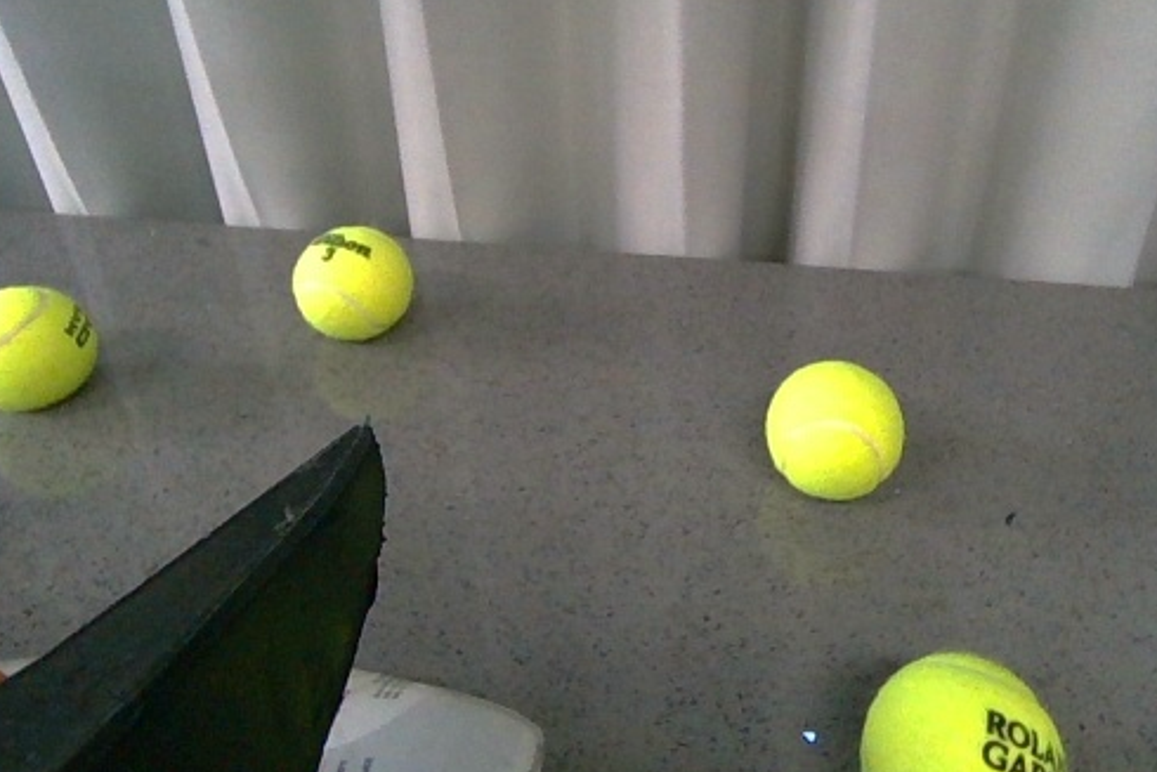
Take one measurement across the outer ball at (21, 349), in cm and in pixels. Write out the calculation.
Physical span ≈ 6.7 cm
Edges: (21, 286), (21, 411)
Span in pixels = 411 - 286 = 125 px
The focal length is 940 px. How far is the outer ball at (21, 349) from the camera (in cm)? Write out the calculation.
Depth = focal length · physical span / span in pixels = 940 · 6.7 / 125 = 50.4 cm
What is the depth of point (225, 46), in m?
0.615
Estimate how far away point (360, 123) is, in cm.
68.0
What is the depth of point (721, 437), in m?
0.511
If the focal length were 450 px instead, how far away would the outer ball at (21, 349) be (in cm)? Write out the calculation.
Depth = focal length · physical span / span in pixels = 450 · 6.7 / 125 = 24.1 cm
